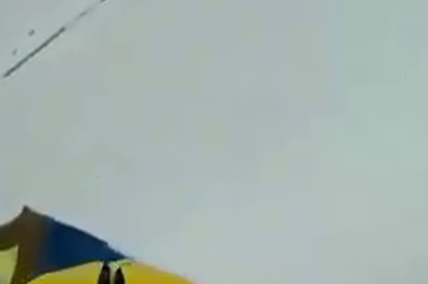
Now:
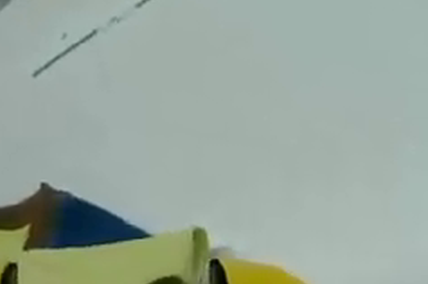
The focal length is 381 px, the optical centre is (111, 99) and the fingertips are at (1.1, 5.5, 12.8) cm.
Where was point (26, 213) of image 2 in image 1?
[12, 234]
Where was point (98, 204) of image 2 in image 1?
[78, 226]
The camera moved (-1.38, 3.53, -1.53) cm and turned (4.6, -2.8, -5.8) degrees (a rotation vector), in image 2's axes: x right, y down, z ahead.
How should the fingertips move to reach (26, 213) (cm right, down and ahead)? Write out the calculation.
In image 1: (12, 234)
Lens distortion: too large to triangulate
Depth by eye: about 26.2 cm
Right of the camera: about -6.2 cm
Down from the camera: about 8.2 cm
From the fingertips = (right, down, depth) - fingertips = (-6.2, 8.2, 26.2) - (1.1, 5.5, 12.8) = (-7.3, 2.7, 13.4) cm
Between the fingers? no
